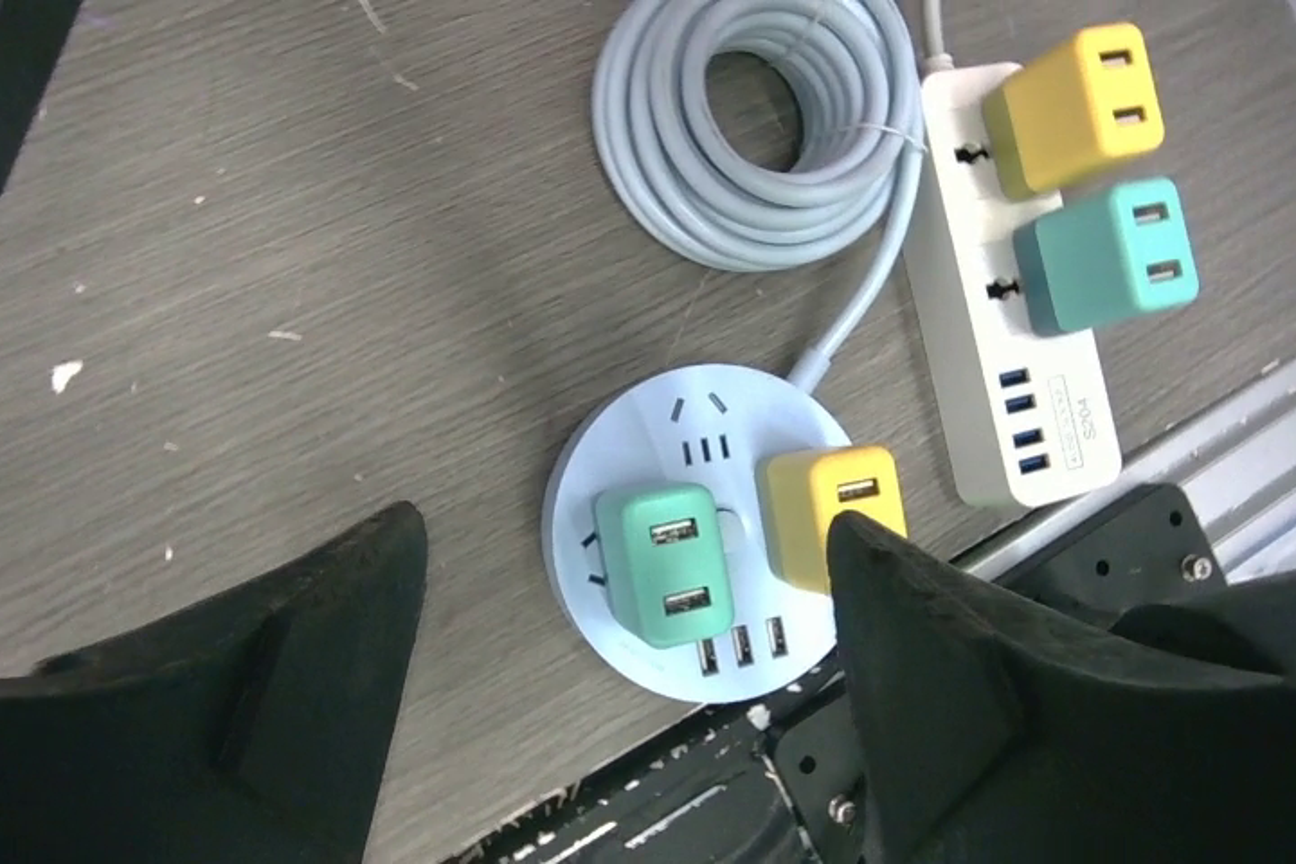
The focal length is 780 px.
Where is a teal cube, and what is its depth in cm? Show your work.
Pixel: (1107, 252)
Opposite edges: (1088, 197), (1121, 321)
Size in pixels = √((1121 − 1088)² + (321 − 197)²) = 128 px
Physical size ≈ 4.0 cm
Depth = focal length × physical size ÷ size in pixels = 780 × 4.0 ÷ 128 = 24.4 cm
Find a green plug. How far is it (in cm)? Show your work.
Pixel: (663, 562)
Opposite edges: (651, 484), (678, 645)
Size in pixels = √((678 − 651)² + (645 − 484)²) = 163 px
Physical size ≈ 4.1 cm
Depth = focal length × physical size ÷ size in pixels = 780 × 4.1 ÷ 163 = 19.6 cm
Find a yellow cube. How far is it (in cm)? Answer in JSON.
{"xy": [1070, 107], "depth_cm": 24.1}
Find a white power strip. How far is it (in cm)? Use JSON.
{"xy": [1026, 395], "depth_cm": 27.2}
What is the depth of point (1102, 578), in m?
0.298
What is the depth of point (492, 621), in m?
0.260
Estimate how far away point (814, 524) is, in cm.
21.0
